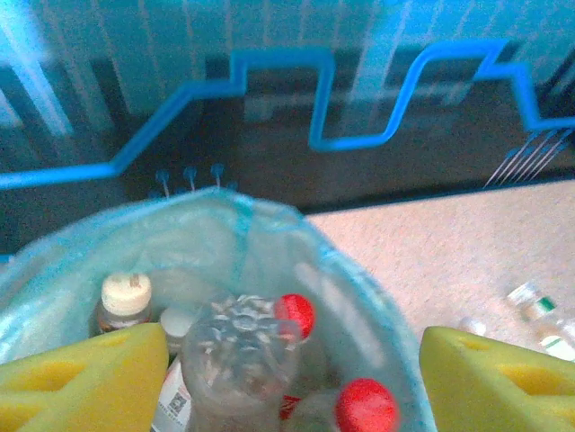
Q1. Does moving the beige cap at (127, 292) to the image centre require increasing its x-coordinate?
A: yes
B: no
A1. A: yes

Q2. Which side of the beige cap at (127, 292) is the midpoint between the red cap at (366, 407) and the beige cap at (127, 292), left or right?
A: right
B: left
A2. A: right

